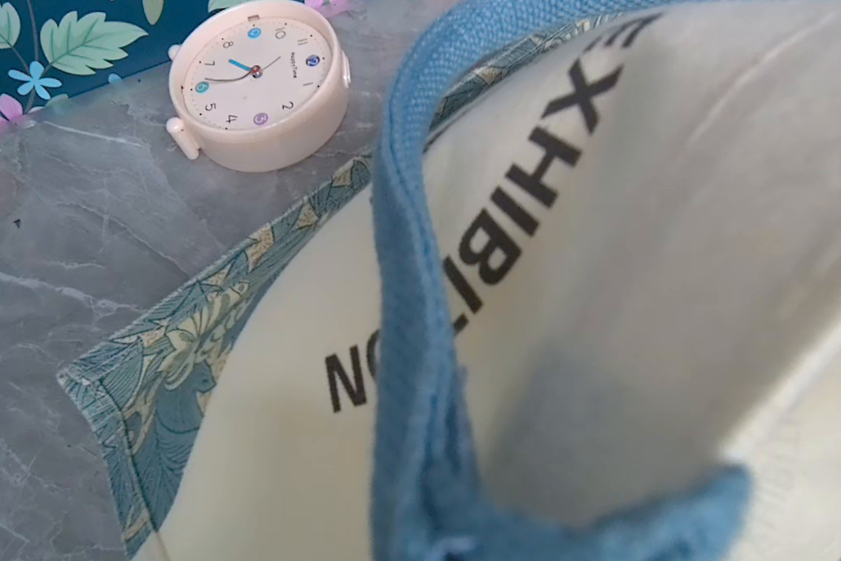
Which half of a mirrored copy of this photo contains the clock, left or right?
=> Right.
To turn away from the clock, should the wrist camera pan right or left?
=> Right.
